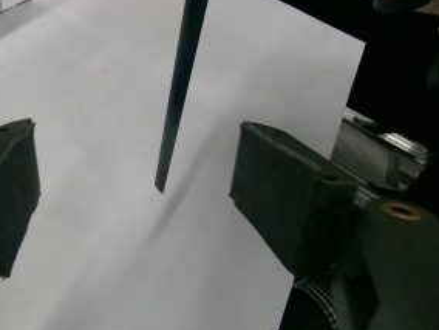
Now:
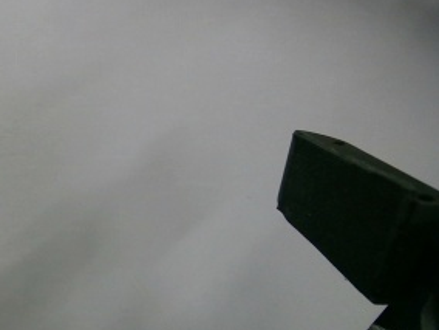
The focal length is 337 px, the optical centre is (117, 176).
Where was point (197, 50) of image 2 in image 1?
out of view
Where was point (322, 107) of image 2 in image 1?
[119, 268]
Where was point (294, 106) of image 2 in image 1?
[87, 278]
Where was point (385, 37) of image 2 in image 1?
[174, 159]
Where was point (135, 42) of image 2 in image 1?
out of view
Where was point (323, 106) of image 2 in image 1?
[120, 266]
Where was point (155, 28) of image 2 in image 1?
out of view
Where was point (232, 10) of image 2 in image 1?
hidden
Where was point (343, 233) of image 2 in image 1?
on the gripper
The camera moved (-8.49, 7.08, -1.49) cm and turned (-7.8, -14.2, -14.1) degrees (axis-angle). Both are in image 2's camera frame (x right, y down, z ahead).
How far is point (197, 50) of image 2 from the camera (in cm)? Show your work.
Match in image 1: out of view, so can't triangulate
Depth ≈ 20.4 cm
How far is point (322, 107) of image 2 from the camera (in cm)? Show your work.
Match in image 1: (119, 268)
Lens distortion: small
Without the rotation = (119, 268) rotated by (7.8, 14.2, 14.1) degrees = (185, 230)
Disparity in x = 185 − 322 = -137 px
Pixels from centre = 185 − 117 = 68 px
Depth = (focal length × move right − pixels from centre × move ahead) ÷ disparity = (337 × (-8.49) − 68 × (-1.49)) ÷ (-137) = (-2861.13 − (-101.32)) ÷ (-137) = -2759.81 ÷ (-137) = 20.1 cm
